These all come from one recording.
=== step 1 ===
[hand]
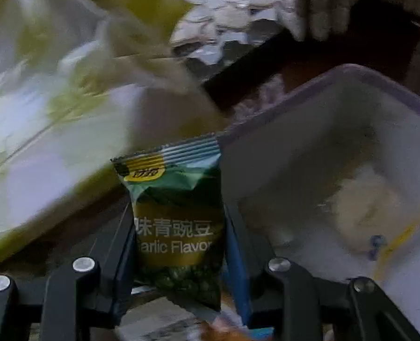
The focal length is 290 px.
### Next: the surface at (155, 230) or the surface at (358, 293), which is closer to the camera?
The surface at (358, 293) is the nearer one.

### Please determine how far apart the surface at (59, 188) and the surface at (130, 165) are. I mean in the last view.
Roughly 101 mm in a straight line.

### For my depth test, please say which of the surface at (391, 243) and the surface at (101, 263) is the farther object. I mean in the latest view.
The surface at (391, 243) is more distant.

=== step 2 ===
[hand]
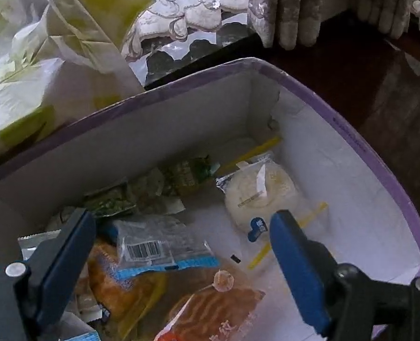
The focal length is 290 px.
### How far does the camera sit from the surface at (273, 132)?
Estimated at 304 mm.

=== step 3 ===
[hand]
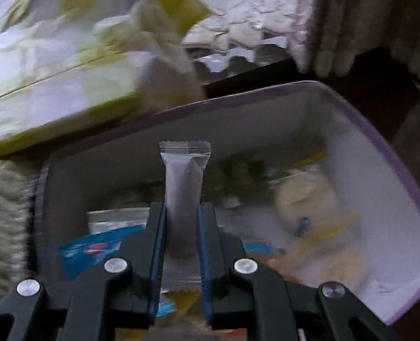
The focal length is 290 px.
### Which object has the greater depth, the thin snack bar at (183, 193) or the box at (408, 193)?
The box is further away.

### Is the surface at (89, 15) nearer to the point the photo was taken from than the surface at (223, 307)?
no

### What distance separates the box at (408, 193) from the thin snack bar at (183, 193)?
Close to 228 mm.

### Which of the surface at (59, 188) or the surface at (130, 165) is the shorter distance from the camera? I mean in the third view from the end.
That's the surface at (130, 165).

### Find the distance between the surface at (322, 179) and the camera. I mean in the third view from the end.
Looks like 270 mm.

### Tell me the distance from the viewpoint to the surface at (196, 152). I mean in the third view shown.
The camera is 133 mm from the surface at (196, 152).

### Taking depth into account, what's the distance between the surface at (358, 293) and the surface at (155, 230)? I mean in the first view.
roughly 72 mm

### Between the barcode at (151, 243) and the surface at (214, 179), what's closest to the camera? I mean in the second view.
The barcode at (151, 243) is closest.

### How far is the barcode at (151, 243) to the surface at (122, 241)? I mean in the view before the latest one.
It comes to 24 mm.

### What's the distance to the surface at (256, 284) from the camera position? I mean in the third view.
That's 75 mm.

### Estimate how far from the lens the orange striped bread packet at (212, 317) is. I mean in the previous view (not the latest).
206 mm from the camera.

